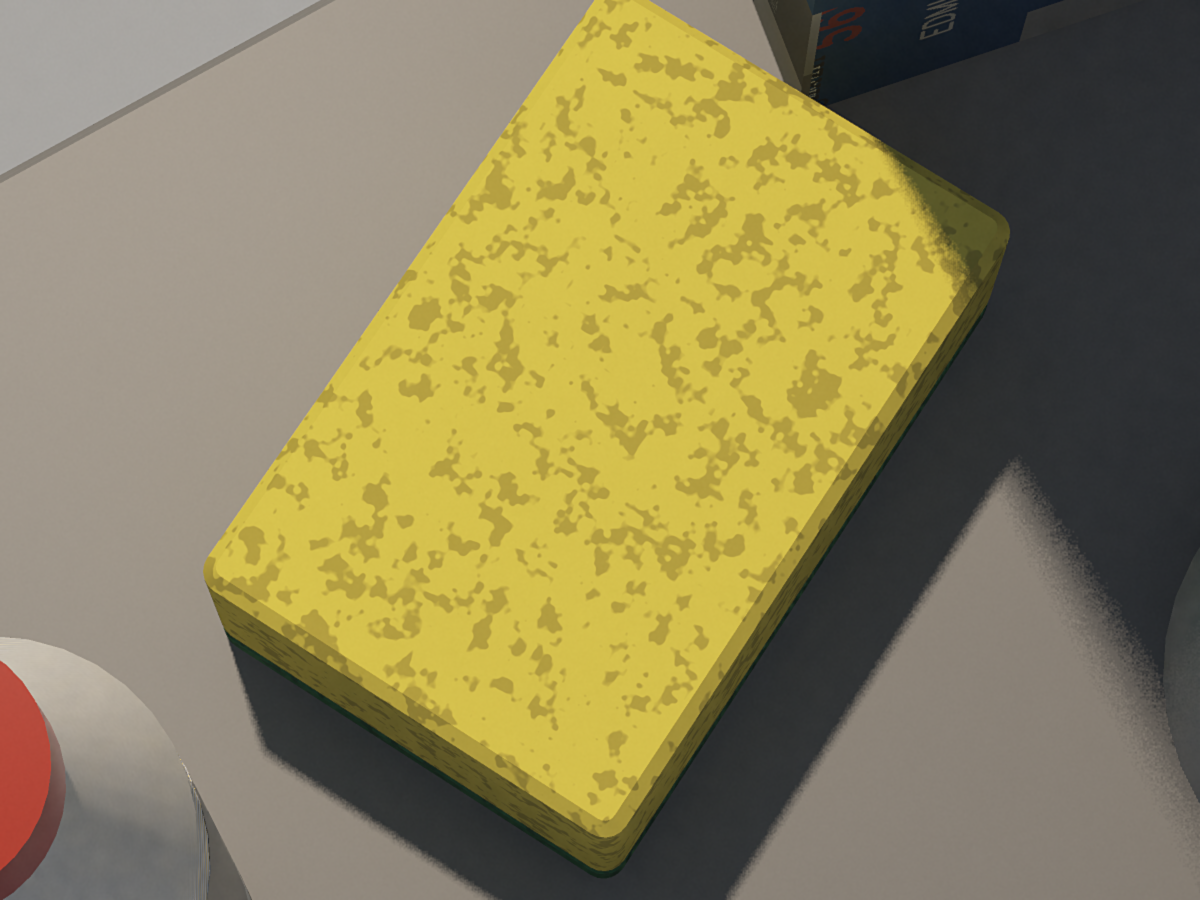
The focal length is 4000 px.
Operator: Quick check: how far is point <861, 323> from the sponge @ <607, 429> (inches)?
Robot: 1.6 inches
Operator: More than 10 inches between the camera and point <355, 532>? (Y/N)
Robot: Y
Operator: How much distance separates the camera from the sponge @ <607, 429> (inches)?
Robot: 22.7 inches
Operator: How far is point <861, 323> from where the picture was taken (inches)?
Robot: 22.9 inches
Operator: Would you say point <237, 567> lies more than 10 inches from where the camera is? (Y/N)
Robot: Y
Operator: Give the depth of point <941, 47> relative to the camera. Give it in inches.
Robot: 24.5 inches
